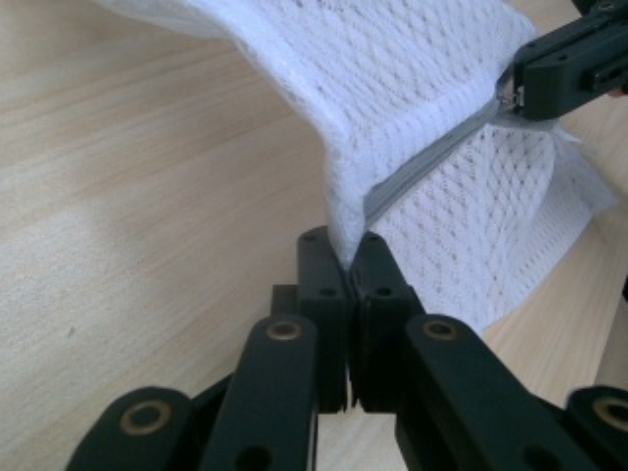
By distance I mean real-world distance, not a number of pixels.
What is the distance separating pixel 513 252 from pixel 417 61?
0.352 ft

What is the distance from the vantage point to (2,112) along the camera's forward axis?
11.1 centimetres

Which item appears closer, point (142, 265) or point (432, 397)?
point (432, 397)

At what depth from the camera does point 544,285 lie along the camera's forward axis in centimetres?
23.5

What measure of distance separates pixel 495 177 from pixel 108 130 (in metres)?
0.15

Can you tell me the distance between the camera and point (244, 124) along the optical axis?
0.16 metres

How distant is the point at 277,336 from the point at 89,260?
69 mm

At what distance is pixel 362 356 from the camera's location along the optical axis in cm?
7.9

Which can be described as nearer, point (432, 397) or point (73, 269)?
point (432, 397)

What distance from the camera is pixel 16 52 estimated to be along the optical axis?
11.9 centimetres

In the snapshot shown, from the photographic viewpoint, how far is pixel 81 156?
0.12 meters

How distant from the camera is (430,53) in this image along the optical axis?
148 millimetres

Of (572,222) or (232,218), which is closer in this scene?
(232,218)

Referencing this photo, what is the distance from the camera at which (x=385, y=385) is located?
78mm

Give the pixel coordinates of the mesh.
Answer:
[391, 89]

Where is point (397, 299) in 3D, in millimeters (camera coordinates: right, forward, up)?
(15, 77, -11)

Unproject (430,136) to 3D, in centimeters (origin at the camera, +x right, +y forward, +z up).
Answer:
(3.9, 14.3, 3.3)

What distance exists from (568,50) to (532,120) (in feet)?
0.09
